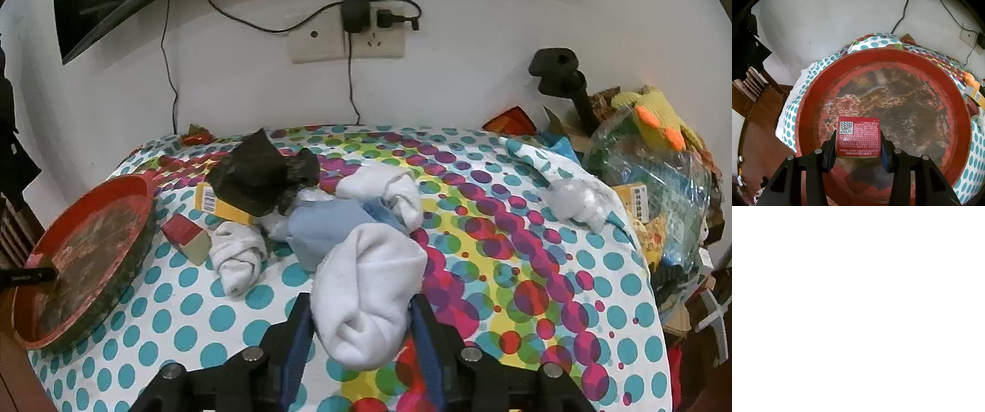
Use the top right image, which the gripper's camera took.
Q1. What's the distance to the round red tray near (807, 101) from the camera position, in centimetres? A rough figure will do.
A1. 16 cm

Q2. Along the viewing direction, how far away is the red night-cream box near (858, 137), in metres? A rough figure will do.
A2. 0.09 m

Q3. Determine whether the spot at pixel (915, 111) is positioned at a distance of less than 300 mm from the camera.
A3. yes

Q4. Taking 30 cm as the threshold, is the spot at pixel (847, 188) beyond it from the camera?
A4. no

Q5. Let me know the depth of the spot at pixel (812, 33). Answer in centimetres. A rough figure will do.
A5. 36 cm

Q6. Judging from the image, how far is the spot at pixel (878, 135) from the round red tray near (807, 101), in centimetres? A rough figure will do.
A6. 13 cm

